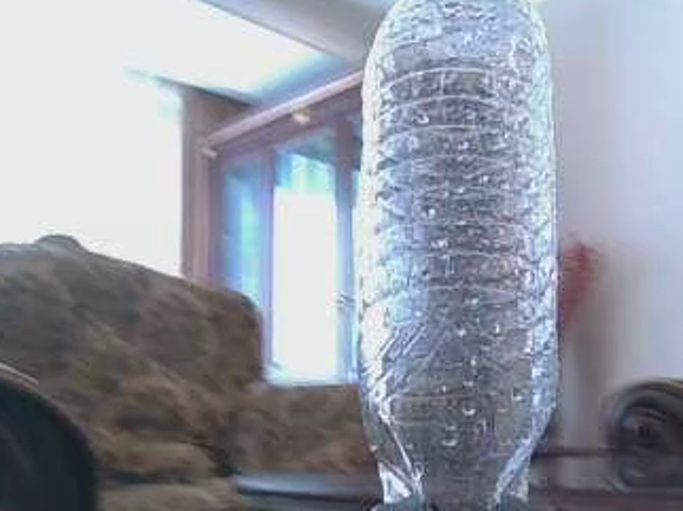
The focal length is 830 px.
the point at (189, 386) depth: 2.030 metres
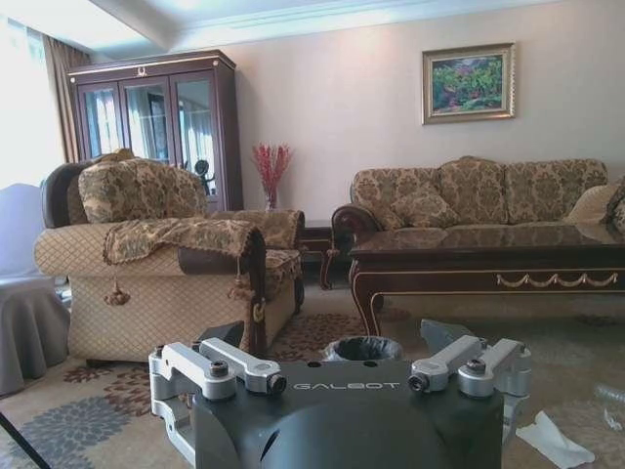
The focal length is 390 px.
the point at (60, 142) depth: 3.655 metres
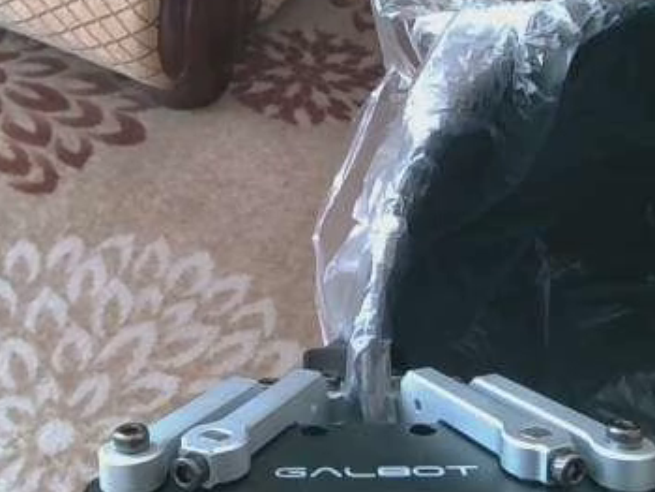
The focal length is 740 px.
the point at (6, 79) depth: 0.917 metres
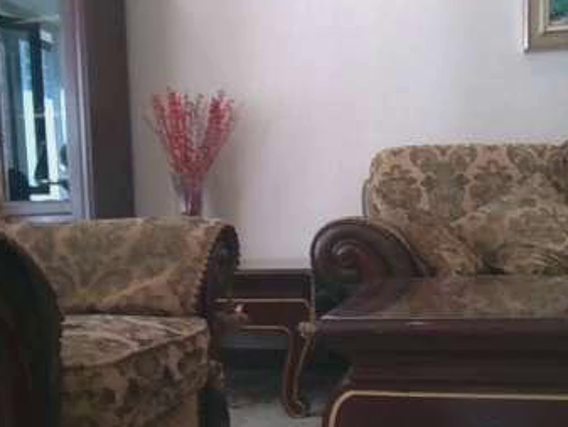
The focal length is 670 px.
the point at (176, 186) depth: 2.996 metres
